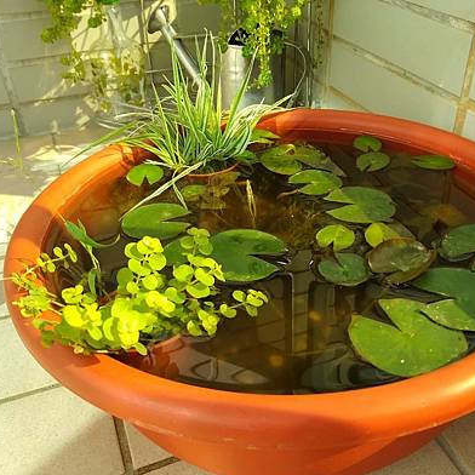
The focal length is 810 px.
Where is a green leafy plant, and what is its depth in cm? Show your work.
Position in the image: (133, 298)
Opposite edges: (19, 308), (259, 291)
Size in the image = sqrt((259 - 19)**2 + (308 - 291)**2) = 241 px
True size ~ 23.4 cm
Depth = focal length * true size / size in the image = 810 * 23.4 / 241 = 78.6 cm
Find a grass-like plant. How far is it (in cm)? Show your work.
Position in the image: (190, 125)
Opposite edges: (81, 152), (285, 98)
Size in the image = sqrt((285 - 81)**2 + (152 - 98)**2) = 211 px
True size ~ 28.5 cm
Depth = focal length * true size / size in the image = 810 * 28.5 / 211 = 109.4 cm
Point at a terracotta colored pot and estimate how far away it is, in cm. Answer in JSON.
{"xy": [320, 416], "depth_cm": 69.8}
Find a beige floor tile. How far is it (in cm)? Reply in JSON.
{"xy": [39, 451], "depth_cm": 94.9}
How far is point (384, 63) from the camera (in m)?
1.218
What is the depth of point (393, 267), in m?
0.890
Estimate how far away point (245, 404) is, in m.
0.699
